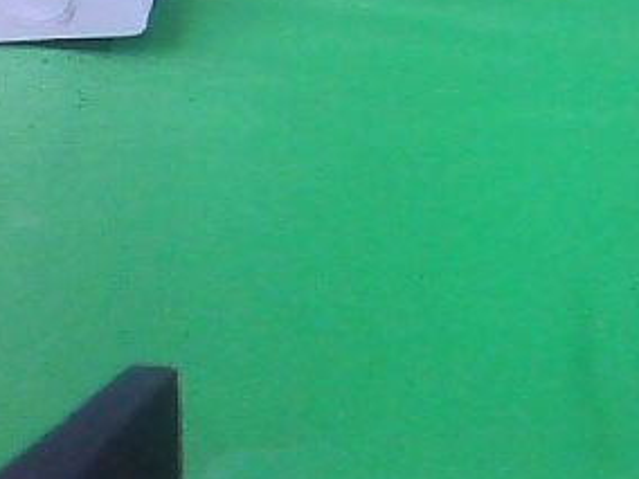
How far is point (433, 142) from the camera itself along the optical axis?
49.3 centimetres

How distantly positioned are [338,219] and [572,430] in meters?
0.133

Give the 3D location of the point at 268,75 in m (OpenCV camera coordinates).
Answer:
(-0.024, -0.077, 0.528)

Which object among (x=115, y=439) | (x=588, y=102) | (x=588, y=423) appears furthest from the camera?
(x=588, y=102)

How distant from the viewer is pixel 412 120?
502 millimetres

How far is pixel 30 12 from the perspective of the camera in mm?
520

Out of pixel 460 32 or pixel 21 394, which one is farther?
pixel 460 32

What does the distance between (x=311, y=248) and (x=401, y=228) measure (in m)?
0.038

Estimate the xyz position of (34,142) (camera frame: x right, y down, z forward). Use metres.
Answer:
(-0.124, -0.043, 0.515)

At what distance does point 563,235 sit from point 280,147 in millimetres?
132

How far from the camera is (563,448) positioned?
0.400 m

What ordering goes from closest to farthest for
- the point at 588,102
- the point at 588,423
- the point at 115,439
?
the point at 115,439 < the point at 588,423 < the point at 588,102

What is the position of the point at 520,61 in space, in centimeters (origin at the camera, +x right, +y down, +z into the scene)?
(9.4, -8.3, 51.8)

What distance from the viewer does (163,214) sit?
483 mm

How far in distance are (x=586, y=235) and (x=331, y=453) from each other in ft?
0.449

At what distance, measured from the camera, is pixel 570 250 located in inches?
17.73

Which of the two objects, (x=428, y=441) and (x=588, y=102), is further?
(x=588, y=102)

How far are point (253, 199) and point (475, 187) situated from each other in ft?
0.310

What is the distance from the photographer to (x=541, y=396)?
0.413m

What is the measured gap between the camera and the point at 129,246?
476 millimetres

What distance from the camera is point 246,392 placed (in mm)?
429

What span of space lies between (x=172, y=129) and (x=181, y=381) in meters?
0.128

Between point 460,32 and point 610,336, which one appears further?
point 460,32
